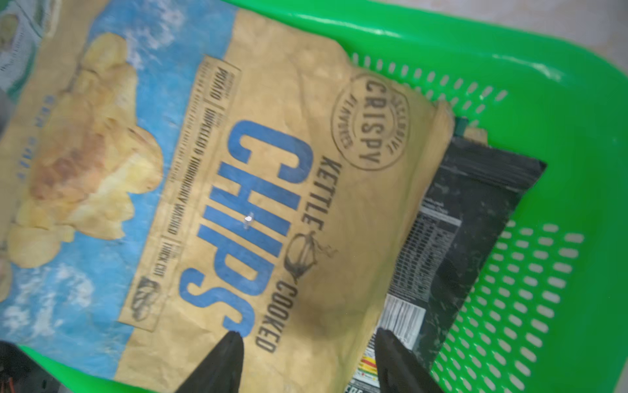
Along the tool axis, the tan bag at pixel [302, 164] sits beyond the tool tip by 5 centimeters.
The horizontal and vertical correction to target the basket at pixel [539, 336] is 11 centimeters right and 1 centimeter down.
Before approaching the tan bag, the arm must first move 0 centimeters left and 6 centimeters up.
The basket appears at a camera distance of 11 centimeters.
